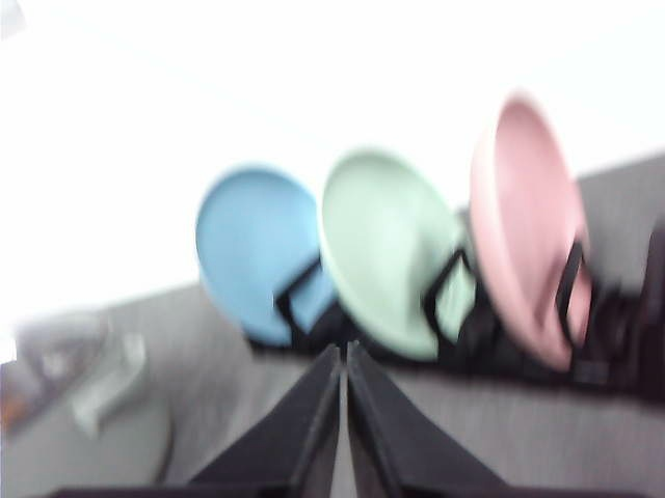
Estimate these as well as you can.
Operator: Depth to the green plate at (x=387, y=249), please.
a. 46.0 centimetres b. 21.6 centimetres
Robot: a
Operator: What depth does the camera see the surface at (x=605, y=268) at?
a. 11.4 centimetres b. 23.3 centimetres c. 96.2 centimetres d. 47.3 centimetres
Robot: d
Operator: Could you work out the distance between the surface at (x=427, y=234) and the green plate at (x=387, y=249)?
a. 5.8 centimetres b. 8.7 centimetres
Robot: a
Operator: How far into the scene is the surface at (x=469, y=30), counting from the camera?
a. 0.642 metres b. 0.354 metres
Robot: a
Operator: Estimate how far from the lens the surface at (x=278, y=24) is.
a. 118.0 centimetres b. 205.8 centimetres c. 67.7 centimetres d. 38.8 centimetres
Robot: c
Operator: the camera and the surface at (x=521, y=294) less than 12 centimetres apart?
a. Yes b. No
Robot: b
